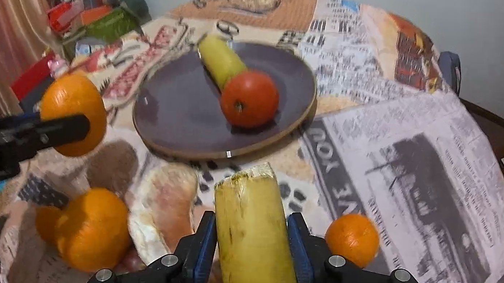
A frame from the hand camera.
**Question:** How far is it from the plate located at (180, 120) over to the red tomato located at (250, 97)? Give it in inches.
**Answer:** About 3.2 inches

**Question:** Planning a pinch grasp: is the red tomato located at (250, 97) narrower than the 0.8 inches finger gap? Reply YES or NO.
**Answer:** NO

**Question:** How far is the plate located at (180, 120) from where the picture was taken? Give it in inches.
**Answer:** About 8.3 inches

